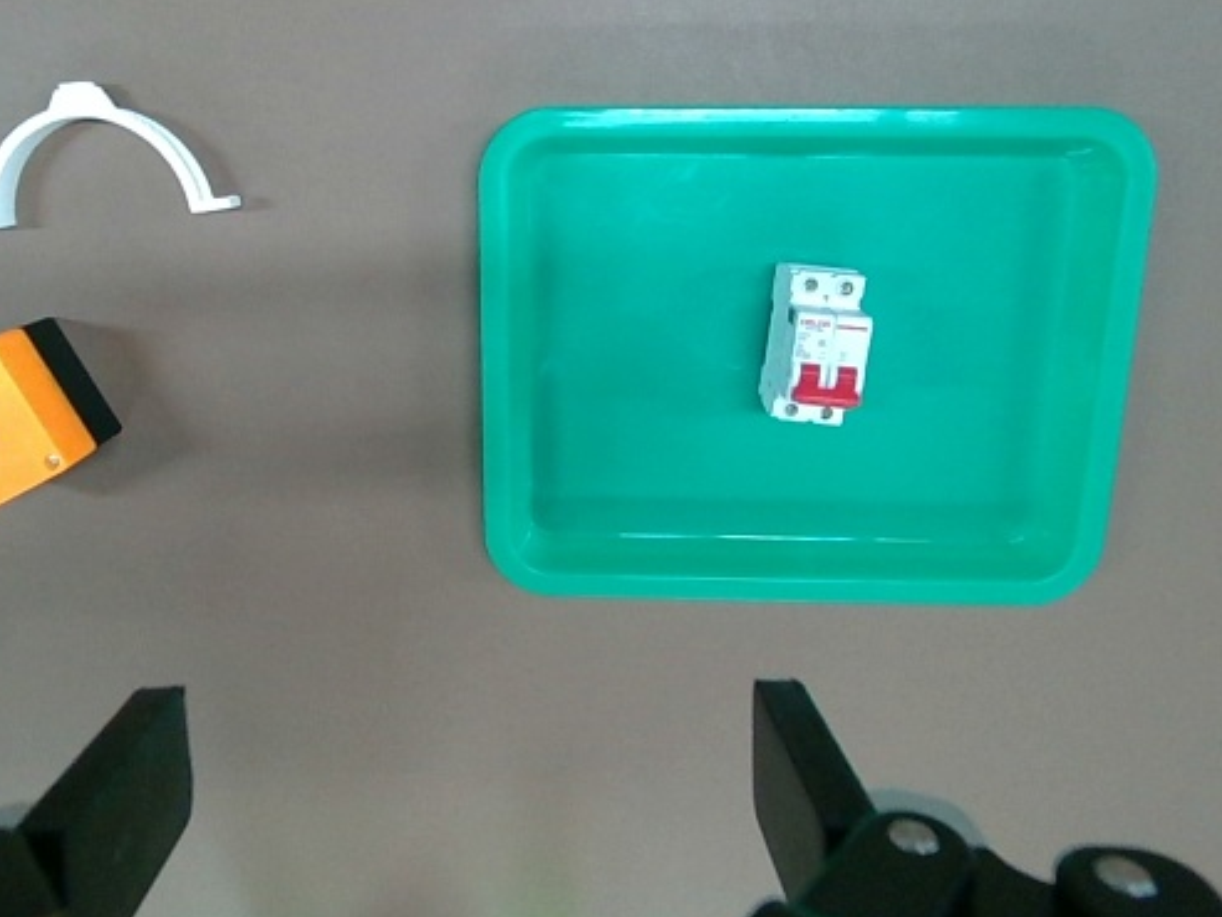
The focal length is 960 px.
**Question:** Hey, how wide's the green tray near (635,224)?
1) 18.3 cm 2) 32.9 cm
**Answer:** 2

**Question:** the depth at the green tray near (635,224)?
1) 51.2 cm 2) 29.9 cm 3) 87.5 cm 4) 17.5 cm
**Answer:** 1

